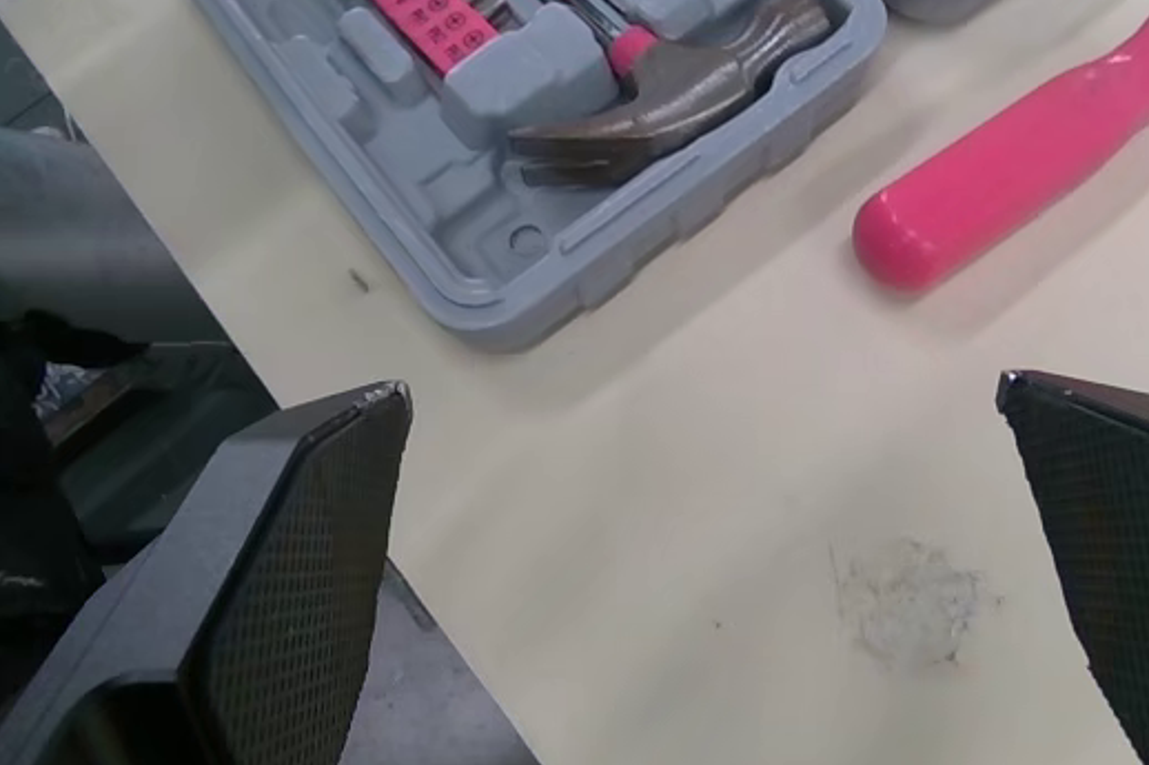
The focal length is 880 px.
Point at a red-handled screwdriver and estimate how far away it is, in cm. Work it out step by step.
Location: (988, 182)
Endpoints: (1073, 70), (1124, 146)
Size in the image = √((1124 − 1073)² + (146 − 70)²) = 92 px
Real size ≈ 1.9 cm
Depth = focal length × real size / size in the image = 880 × 1.9 / 92 = 18.2 cm
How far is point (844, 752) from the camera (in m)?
0.154
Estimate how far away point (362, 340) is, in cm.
19.8
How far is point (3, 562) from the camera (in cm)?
22.7
